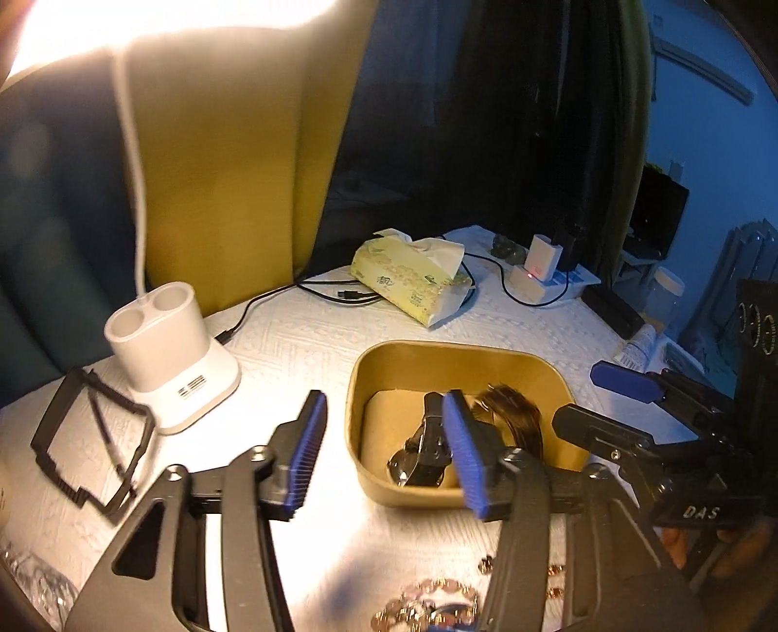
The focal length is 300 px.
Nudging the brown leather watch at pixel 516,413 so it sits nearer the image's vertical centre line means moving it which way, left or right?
Left
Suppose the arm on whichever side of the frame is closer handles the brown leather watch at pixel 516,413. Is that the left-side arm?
No
